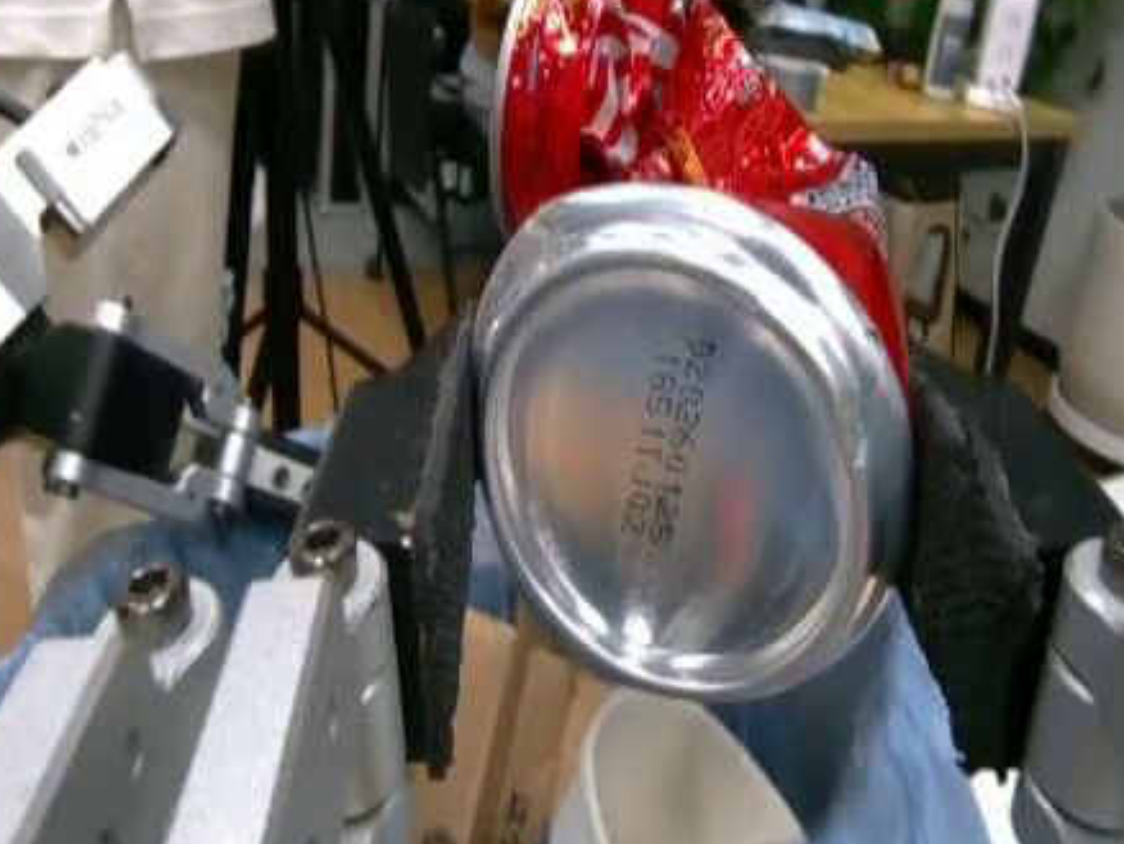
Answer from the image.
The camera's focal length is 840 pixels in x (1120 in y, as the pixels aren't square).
What's the can at column 696, row 422's width? Reply in plain English. Answer: The can at column 696, row 422 is roughly 6 cm across.
I need the actual distance from the black table leg at column 1027, row 221 to the can at column 696, row 422, not the on-screen one. Reply in plain English. Answer: The black table leg at column 1027, row 221 and the can at column 696, row 422 are 171 cm apart.
Of the two, the black table leg at column 1027, row 221 and the can at column 696, row 422, which one is farther back? Reply in plain English. Answer: Between the black table leg at column 1027, row 221 and the can at column 696, row 422, the one lying at greater depth is the black table leg.
